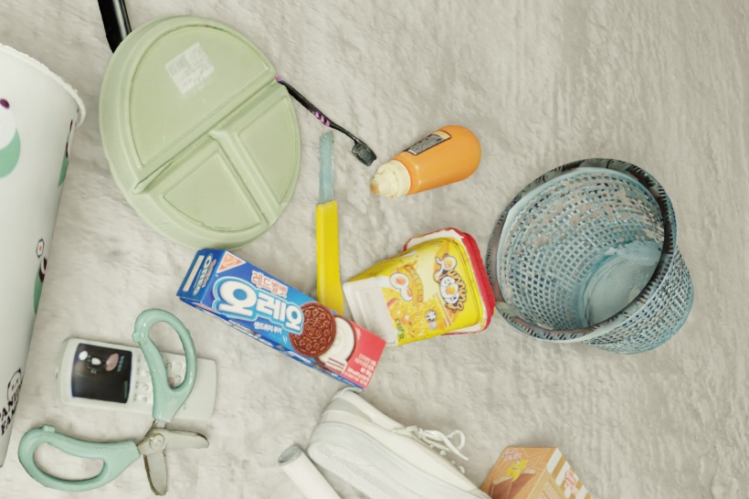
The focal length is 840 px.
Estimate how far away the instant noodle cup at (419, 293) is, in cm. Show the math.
Endpoints: (350, 311), (486, 272)
Actual size ≈ 15.1 cm
Size in the image = √((486 - 350)² + (311 - 272)²) = 141 px
Depth = focal length · actual size / size in the image = 840 · 15.1 / 141 = 90.0 cm
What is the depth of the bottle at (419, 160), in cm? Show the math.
Endpoints: (372, 192), (478, 139)
Actual size ≈ 13.5 cm
Size in the image = √((478 - 372)² + (192 - 139)²) = 119 px
Depth = focal length · actual size / size in the image = 840 · 13.5 / 119 = 95.3 cm
